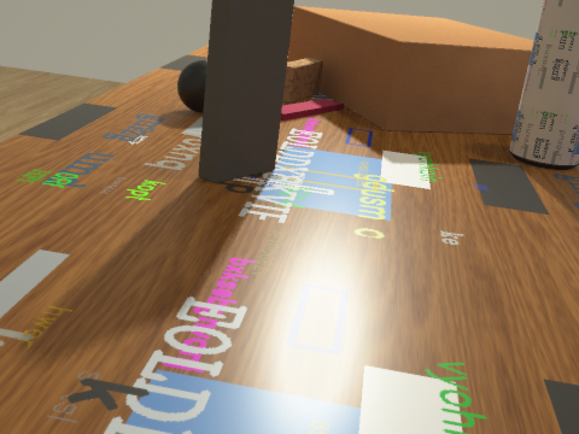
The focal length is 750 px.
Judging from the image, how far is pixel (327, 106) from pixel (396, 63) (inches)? 3.3 inches
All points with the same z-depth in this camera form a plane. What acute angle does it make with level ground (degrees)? 70 deg
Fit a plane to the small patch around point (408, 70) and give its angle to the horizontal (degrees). 90 deg
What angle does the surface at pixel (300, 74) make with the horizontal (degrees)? 90 deg
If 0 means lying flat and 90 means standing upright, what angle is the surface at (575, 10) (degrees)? 90 deg
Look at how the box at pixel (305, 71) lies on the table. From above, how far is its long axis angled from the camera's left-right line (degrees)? 66 deg
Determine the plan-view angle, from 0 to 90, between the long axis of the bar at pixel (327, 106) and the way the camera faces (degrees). 34 deg
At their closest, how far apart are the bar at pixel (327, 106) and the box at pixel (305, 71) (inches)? 0.7 inches
